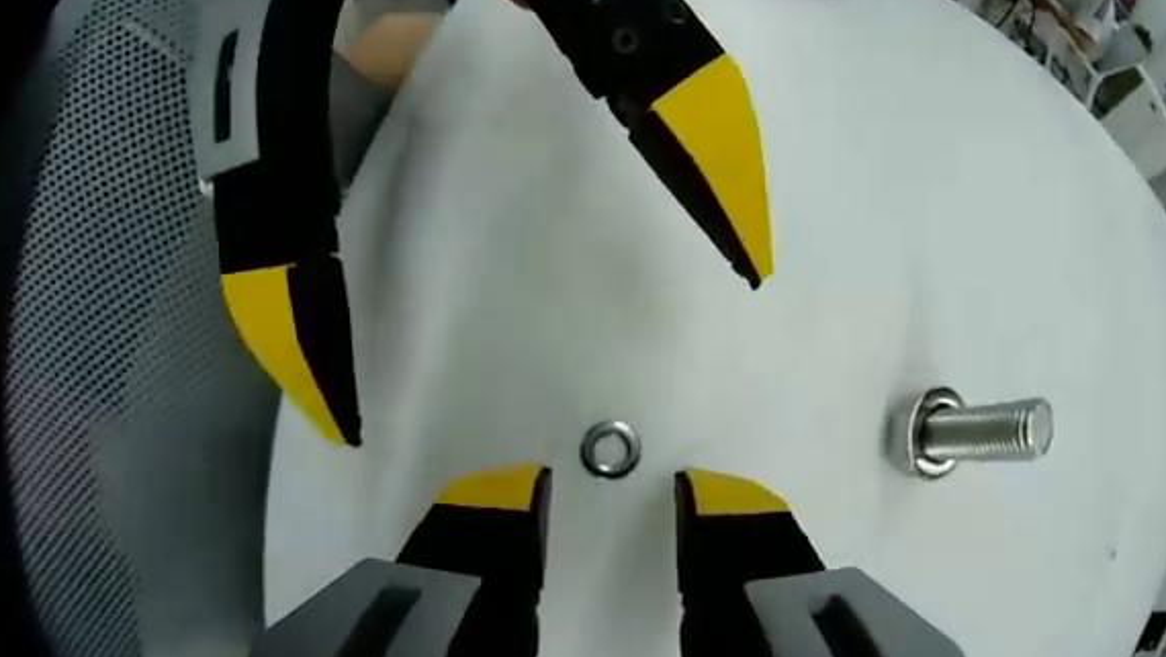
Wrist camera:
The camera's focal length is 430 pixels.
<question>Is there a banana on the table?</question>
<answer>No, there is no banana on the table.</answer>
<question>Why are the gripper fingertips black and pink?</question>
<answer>The fingertips are actually black and yellow, with no pink on them.</answer>
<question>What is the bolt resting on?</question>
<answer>The bolt is resting on the white table.</answer>
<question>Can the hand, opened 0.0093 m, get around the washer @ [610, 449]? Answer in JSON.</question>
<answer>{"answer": false}</answer>
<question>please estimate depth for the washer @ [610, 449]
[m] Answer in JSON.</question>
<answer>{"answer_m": 0.131}</answer>
